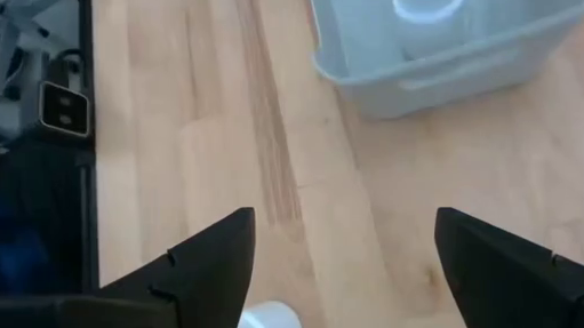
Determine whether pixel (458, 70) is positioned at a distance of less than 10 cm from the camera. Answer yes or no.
no
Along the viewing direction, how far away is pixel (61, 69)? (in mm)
approximately 350 mm
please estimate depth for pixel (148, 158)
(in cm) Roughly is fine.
approximately 32 cm
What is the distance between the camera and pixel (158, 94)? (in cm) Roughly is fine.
approximately 33 cm
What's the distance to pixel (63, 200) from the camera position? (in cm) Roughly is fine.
approximately 34 cm
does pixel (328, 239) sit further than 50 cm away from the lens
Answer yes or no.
no
